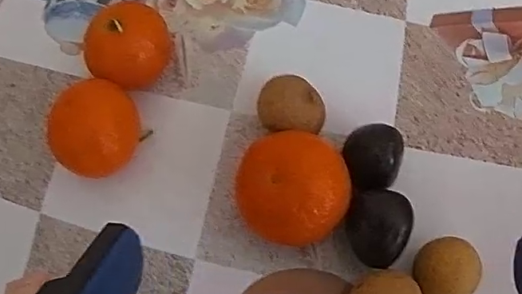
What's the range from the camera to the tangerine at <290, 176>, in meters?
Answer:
0.158 meters.
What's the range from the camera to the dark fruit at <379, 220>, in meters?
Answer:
0.164 meters.
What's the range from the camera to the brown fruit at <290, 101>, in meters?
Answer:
0.182 meters.
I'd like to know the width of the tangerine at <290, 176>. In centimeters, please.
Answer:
3.9 centimeters.
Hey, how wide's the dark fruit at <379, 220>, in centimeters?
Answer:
2.3 centimeters.
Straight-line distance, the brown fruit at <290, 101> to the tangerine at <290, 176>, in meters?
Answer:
0.034 meters.
